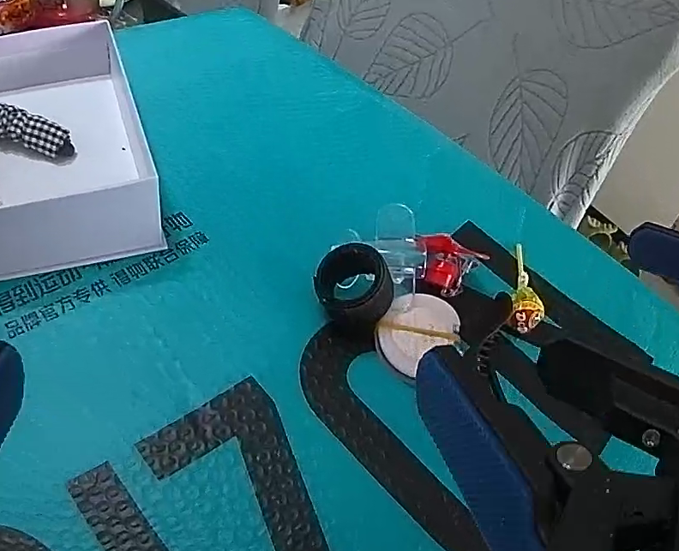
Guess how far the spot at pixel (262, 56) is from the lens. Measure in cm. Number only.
46.1
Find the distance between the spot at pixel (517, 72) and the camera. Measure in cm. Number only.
49.6
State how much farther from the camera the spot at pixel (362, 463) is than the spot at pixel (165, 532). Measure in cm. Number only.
4.3
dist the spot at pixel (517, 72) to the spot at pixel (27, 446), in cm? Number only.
52.6
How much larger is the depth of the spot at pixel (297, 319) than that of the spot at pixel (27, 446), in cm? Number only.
8.4
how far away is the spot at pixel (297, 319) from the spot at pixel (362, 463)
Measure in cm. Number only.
9.0
